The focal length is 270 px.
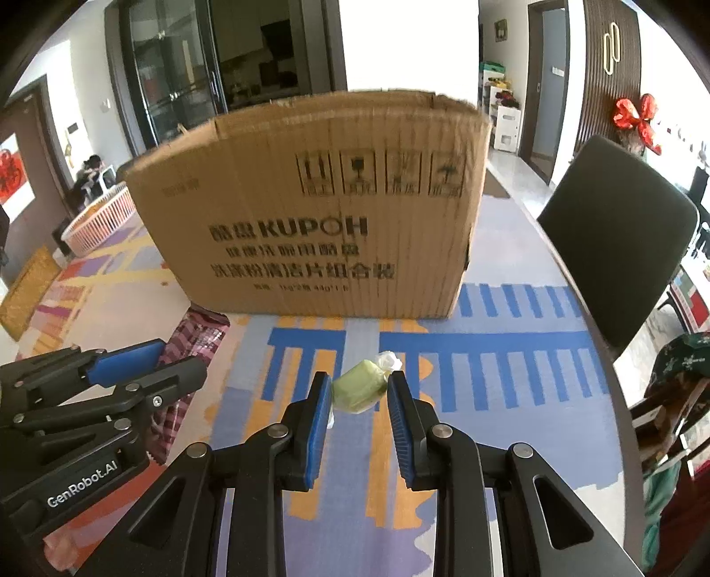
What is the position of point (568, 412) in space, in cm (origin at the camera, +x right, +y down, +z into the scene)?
(15.0, 7.6, 14.3)

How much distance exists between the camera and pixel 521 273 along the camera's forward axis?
0.234 metres

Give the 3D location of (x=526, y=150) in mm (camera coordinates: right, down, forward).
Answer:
(2024, -1881, 2456)

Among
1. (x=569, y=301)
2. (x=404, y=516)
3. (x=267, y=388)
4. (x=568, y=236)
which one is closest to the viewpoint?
(x=404, y=516)

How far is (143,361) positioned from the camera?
11.9cm

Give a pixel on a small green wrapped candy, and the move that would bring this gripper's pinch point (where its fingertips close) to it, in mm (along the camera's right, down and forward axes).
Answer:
[360, 385], offset (0, -2, -14)

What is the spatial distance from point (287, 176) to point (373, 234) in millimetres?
56

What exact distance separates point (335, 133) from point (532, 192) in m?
2.533

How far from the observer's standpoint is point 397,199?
0.422 ft

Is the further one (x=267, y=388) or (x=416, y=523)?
(x=267, y=388)

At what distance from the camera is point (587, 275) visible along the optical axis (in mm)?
458

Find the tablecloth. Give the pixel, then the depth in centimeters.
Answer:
(466, 355), 18.5 centimeters

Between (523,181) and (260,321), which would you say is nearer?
(260,321)

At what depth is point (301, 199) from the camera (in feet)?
0.438

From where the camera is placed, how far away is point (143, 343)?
122mm

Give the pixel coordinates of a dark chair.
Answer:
(617, 240)

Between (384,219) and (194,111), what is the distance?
1810mm

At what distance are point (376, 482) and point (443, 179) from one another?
16.6 centimetres

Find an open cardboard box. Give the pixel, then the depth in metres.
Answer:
(320, 209), 0.137 metres

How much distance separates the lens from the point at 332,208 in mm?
136

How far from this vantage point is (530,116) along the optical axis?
211.0 centimetres

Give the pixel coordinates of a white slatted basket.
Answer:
(100, 220)
